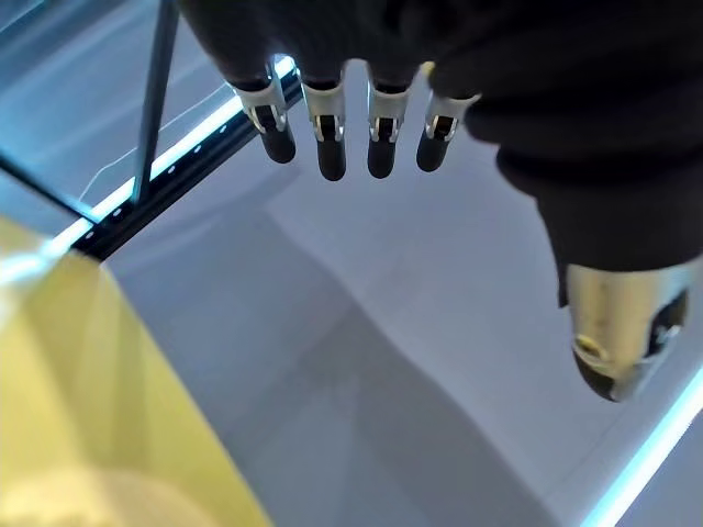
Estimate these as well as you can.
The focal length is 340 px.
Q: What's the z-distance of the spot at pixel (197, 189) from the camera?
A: The spot at pixel (197, 189) sits about 70 cm away.
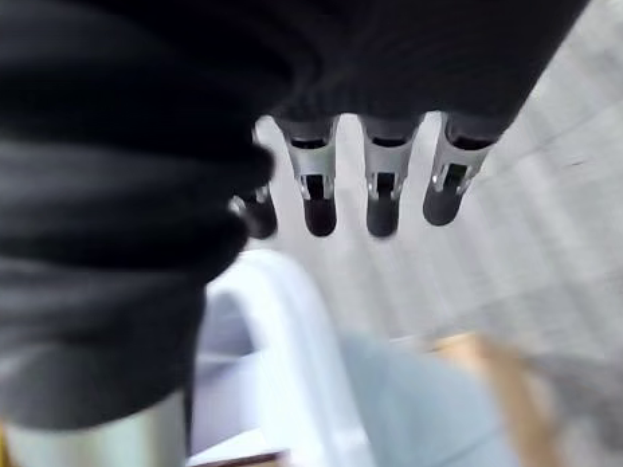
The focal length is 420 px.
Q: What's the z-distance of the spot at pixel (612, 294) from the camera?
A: The spot at pixel (612, 294) sits about 53 cm away.
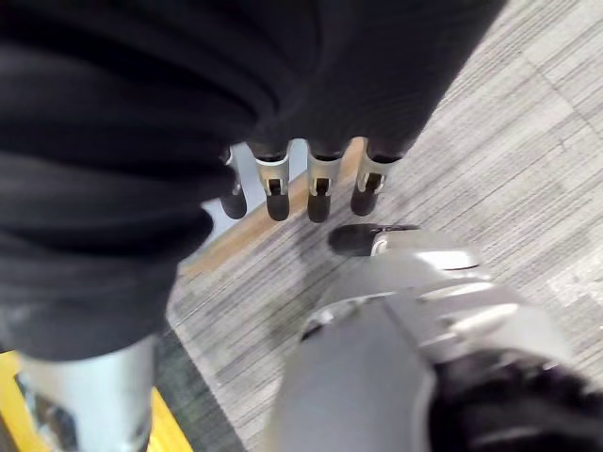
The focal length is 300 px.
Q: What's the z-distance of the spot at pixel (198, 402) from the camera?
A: The spot at pixel (198, 402) sits about 67 cm away.
